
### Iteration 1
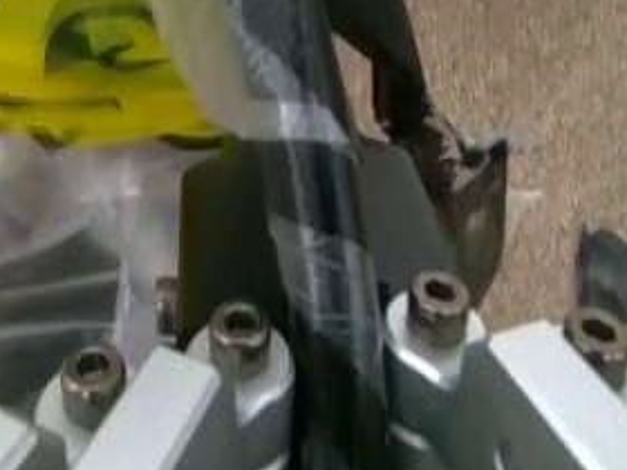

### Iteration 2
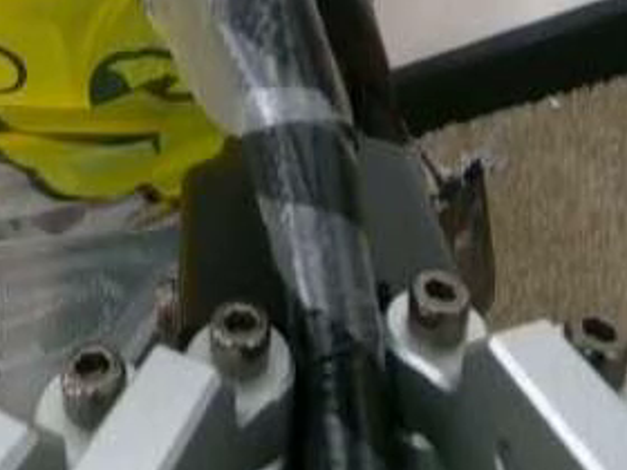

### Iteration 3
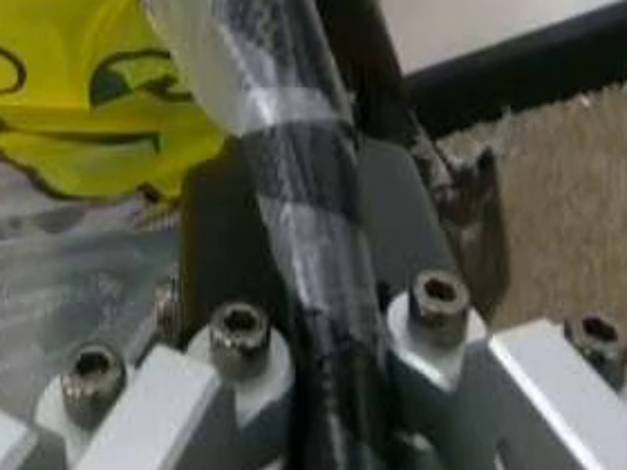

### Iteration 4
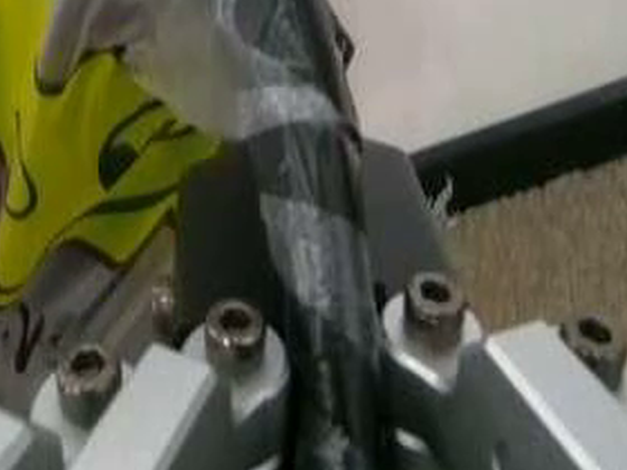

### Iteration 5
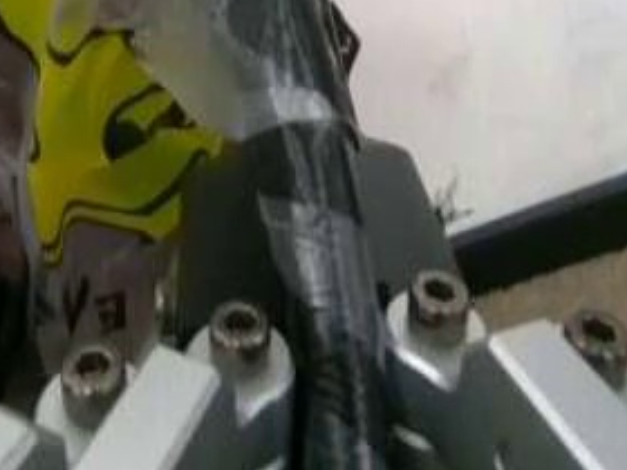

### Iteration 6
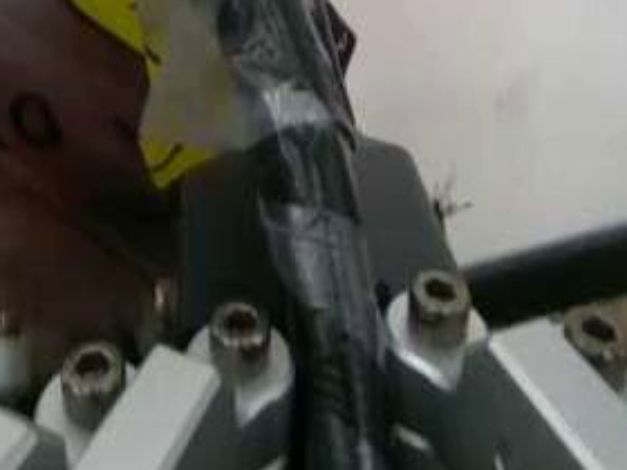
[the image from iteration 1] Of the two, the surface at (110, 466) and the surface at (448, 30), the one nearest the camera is the surface at (110, 466).
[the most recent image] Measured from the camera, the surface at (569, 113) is 53.0 cm away.
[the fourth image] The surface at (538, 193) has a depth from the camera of 53.4 cm.
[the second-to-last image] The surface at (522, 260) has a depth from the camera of 59.4 cm.
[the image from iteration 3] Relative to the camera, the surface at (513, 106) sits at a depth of 52.6 cm.
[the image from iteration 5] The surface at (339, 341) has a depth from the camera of 8.9 cm.
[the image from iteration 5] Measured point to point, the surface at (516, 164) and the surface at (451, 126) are 6.4 cm apart.
